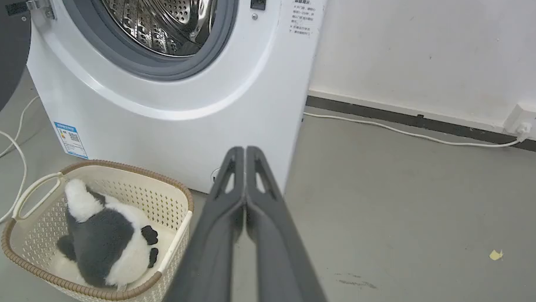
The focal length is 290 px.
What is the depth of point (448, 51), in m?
0.83
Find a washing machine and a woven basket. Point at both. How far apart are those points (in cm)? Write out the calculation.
Washing machine: at (159, 21), depth ≈ 78.3 cm
Woven basket: at (147, 190), depth ≈ 61.2 cm
Gap across the image ≈ 43.0 cm
Depth gap = 78.3 - 61.2 = 17.1 cm
Straight-line distance = √(gap across the image² + depth gap²) = √(43.0² + 17.1²) = 46.3 cm
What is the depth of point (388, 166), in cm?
84.9
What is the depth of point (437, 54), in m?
0.84
